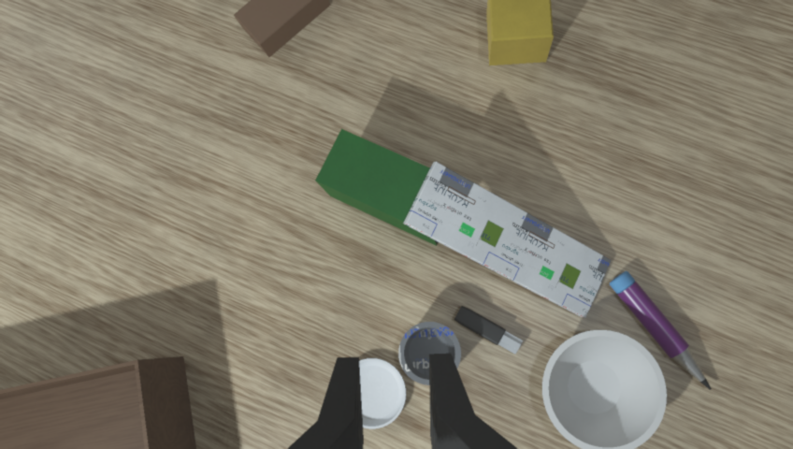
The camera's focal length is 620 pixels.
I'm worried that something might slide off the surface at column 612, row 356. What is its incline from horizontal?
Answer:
57°
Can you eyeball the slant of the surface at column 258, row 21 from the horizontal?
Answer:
0°
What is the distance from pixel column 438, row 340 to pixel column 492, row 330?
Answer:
1.7 in
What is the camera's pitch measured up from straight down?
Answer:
12°
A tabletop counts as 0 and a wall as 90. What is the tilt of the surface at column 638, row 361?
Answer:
64°
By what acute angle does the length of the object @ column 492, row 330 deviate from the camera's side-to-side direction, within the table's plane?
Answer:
30°
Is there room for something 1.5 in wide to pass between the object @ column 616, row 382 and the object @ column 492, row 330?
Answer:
no
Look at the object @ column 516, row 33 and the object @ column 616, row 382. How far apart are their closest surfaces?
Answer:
8.7 in
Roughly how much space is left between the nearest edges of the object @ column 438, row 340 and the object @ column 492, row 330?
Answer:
0.3 in
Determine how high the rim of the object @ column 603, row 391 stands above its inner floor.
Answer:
1.3 in
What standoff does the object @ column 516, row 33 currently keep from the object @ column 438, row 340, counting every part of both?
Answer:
8.6 in
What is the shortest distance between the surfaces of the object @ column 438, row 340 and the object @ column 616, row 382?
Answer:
2.3 in
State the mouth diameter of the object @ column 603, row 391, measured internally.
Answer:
3.0 in
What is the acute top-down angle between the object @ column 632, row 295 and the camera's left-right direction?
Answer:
54°
